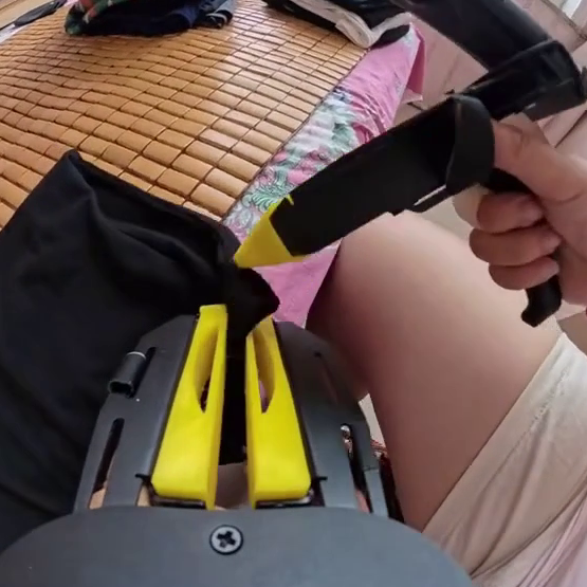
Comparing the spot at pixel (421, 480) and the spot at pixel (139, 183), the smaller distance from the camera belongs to the spot at pixel (421, 480).
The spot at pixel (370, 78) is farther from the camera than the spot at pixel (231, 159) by 19.4 centimetres.
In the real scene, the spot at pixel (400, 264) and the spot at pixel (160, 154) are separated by 36.8 centimetres, point to point.
